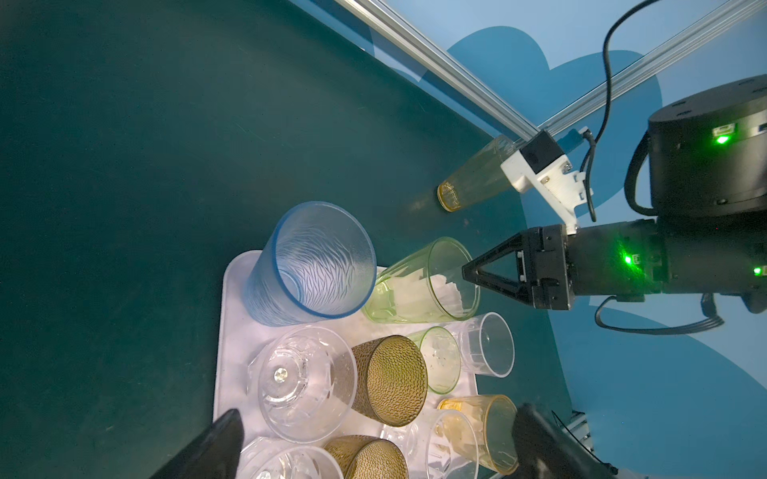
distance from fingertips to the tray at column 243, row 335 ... 0.22 m
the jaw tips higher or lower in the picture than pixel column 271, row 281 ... lower
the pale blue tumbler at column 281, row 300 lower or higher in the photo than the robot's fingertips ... higher
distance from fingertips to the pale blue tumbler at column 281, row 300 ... 0.11 m
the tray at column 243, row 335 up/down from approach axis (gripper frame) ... 0.09 m down
